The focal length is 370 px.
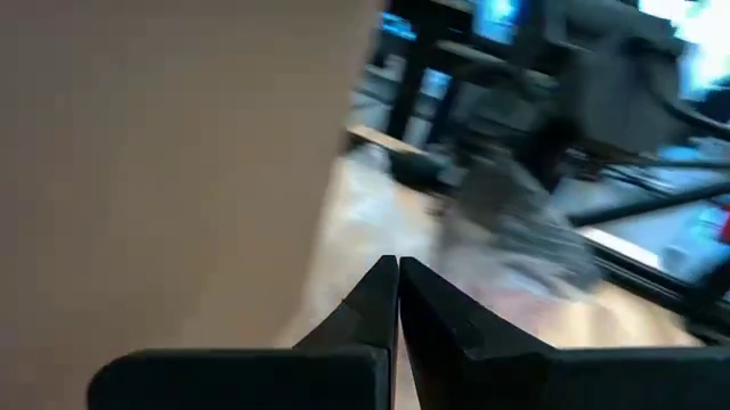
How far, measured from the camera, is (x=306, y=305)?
0.332 metres

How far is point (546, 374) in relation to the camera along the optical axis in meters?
0.036

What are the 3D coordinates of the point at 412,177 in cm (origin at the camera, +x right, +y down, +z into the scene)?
(4.1, -2.9, 34.1)

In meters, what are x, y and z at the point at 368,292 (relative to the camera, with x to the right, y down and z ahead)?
(0.000, 0.018, 0.079)

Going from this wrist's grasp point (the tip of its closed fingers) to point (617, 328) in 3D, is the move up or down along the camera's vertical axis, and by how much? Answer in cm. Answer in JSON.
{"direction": "down", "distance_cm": 12.6}

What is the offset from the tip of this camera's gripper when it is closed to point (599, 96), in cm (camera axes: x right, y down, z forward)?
(12.1, -8.3, 9.8)

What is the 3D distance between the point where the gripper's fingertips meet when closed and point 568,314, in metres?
0.415

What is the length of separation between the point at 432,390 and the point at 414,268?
3.1 centimetres

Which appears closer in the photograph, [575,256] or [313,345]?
[313,345]

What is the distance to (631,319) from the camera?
46.7cm

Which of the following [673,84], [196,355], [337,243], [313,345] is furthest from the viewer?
[337,243]

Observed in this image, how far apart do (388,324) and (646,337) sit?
52.4 cm

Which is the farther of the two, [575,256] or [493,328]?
[575,256]

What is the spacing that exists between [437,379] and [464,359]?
17 mm

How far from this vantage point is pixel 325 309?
0.338m

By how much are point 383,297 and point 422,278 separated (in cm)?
1.6

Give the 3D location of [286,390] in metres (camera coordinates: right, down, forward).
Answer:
(-0.008, 0.017, 0.035)

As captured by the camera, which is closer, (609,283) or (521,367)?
(521,367)

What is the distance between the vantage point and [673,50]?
203mm

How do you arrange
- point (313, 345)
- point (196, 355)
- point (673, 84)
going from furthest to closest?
point (673, 84) → point (313, 345) → point (196, 355)

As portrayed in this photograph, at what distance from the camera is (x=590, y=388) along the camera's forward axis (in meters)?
0.035

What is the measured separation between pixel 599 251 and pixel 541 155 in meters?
0.377

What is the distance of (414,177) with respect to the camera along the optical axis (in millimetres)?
341

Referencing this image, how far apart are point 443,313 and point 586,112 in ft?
0.633

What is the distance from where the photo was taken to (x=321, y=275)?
37.4 centimetres

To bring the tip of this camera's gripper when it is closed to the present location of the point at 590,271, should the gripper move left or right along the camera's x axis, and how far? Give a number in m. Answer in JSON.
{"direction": "right", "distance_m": 0.151}

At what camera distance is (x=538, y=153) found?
0.285 m
